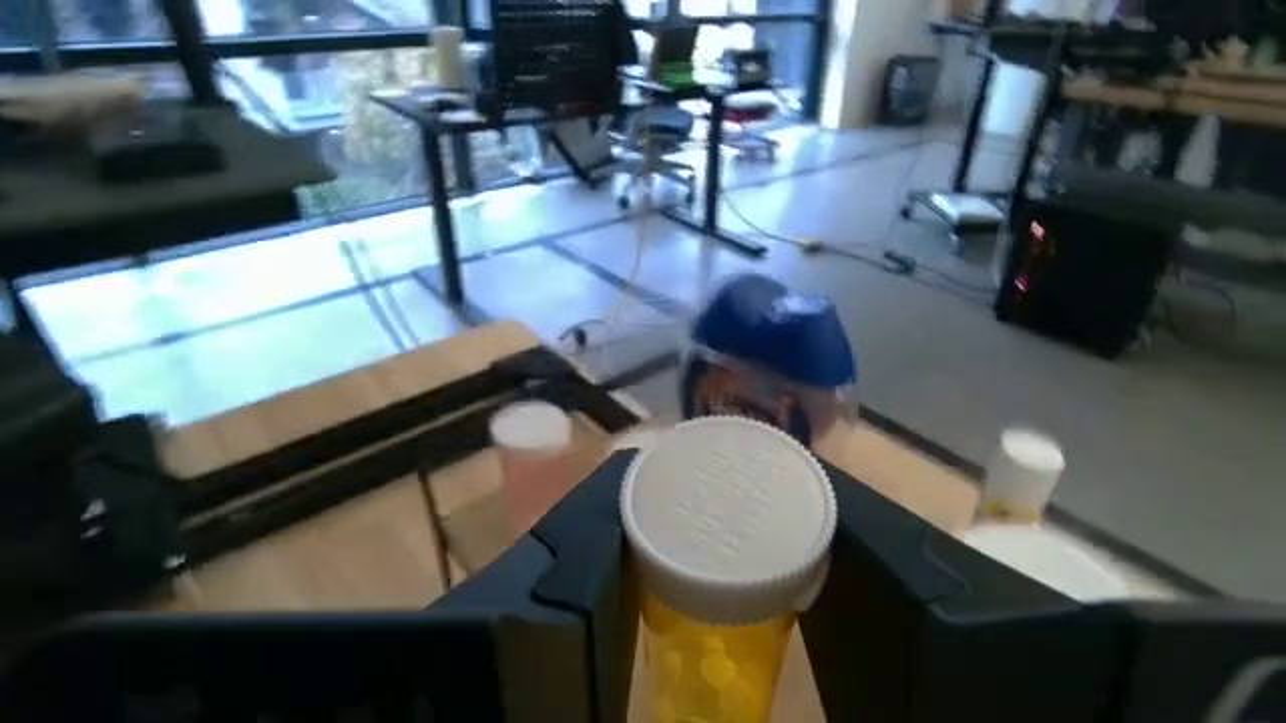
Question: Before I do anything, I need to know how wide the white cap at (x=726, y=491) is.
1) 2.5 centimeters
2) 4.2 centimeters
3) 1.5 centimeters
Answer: 1

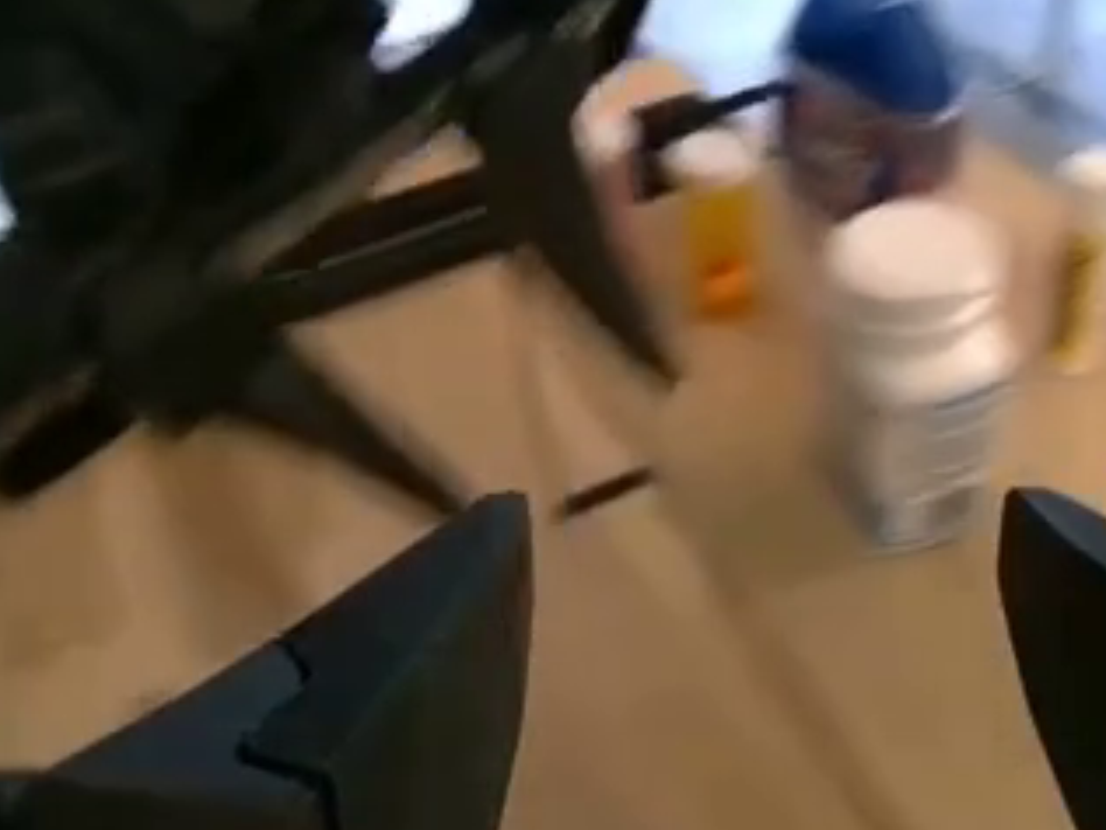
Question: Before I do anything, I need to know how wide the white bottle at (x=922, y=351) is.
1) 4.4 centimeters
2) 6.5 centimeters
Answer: 1

